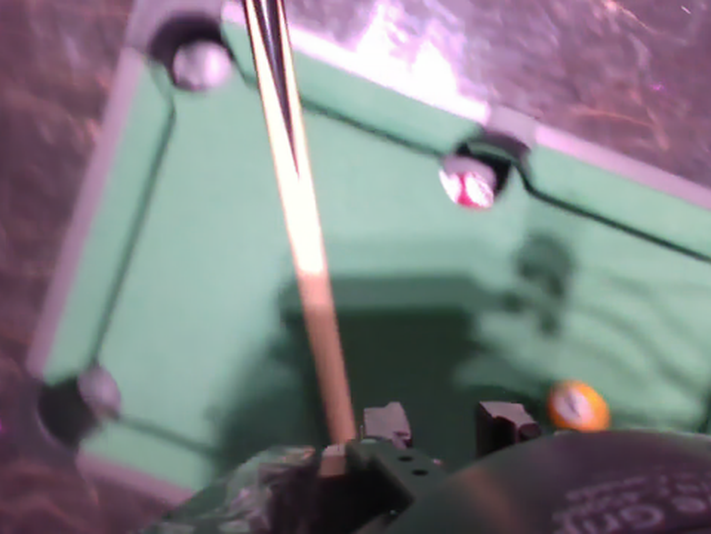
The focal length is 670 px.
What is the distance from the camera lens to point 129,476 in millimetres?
327

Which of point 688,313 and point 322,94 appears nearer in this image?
point 322,94

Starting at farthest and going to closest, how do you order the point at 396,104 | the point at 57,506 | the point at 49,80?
the point at 57,506 > the point at 49,80 > the point at 396,104

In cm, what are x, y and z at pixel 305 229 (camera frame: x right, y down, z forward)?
(-2.3, -1.8, 31.1)

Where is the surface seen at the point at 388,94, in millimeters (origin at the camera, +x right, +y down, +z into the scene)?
(15, -79, 309)

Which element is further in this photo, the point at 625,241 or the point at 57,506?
the point at 57,506

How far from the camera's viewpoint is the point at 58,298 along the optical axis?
1.044 feet

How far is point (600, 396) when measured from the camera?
33.9 cm

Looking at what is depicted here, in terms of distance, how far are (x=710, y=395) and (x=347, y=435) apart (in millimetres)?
181

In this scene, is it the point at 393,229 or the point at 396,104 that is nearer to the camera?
the point at 396,104

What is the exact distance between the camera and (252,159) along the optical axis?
0.328 meters

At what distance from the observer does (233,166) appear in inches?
12.92

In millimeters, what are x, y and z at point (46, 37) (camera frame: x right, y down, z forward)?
(-174, -129, 373)

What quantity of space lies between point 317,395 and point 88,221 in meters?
0.141

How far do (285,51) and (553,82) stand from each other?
0.166 metres

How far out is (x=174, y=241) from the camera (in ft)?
1.088

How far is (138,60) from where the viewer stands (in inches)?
12.01

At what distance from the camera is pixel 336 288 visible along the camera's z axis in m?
0.335

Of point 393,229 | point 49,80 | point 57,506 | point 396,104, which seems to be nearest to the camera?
point 396,104

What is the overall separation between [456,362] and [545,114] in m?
0.151

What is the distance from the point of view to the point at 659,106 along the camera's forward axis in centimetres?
38.3

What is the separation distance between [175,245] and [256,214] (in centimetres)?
4.4

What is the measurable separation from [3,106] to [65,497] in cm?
23.6
